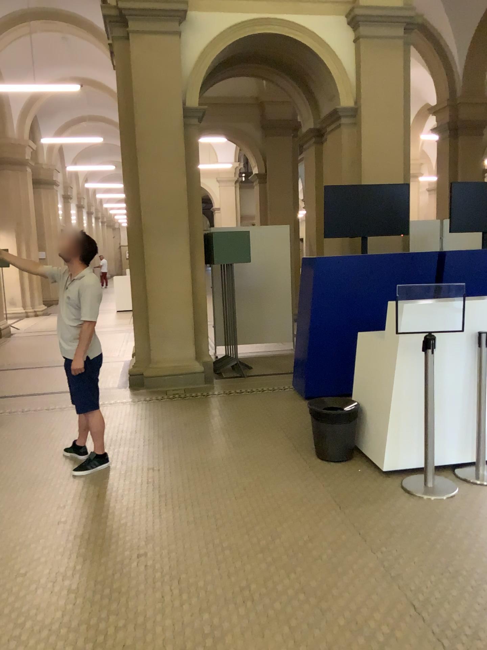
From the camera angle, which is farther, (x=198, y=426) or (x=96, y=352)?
(x=198, y=426)

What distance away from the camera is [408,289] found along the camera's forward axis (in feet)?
11.3

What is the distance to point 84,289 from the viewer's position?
3.74m

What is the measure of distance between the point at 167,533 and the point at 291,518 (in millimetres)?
705

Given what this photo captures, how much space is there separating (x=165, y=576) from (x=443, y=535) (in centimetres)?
146

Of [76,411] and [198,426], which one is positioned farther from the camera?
[198,426]

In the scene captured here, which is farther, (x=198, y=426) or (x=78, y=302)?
(x=198, y=426)

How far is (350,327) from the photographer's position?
4.08m

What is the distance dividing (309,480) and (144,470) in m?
1.18

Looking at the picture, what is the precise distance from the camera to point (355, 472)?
3688mm

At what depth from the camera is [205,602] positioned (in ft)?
7.77

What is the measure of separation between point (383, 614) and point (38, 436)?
130 inches

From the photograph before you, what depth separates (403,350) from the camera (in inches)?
137

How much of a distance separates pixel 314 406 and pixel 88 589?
84.2 inches

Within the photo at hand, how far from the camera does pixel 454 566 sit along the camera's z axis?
8.42 feet

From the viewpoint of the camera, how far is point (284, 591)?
2412mm

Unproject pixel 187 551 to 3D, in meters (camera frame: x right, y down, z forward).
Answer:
(-0.29, 1.17, 2.77)

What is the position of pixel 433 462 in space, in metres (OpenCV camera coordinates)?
(1.30, 0.96, 3.70)

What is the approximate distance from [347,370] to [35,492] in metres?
2.38

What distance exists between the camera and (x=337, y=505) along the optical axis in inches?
126

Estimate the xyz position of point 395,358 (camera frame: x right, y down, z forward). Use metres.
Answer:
(0.98, 0.23, 3.48)
